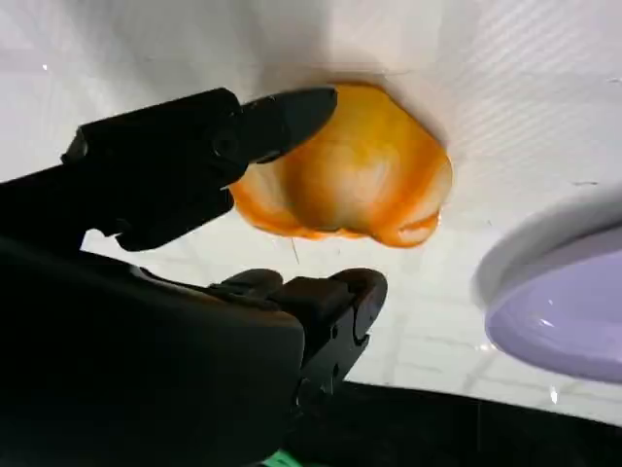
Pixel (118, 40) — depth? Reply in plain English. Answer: 6.3 in or so.
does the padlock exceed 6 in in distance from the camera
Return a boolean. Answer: The camera can't see the padlock from here.
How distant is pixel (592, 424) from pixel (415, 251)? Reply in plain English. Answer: 30.2 in or so.
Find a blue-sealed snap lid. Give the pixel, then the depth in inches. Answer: I don't see the blue-sealed snap lid anywhere in the frame.
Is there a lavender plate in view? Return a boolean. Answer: True
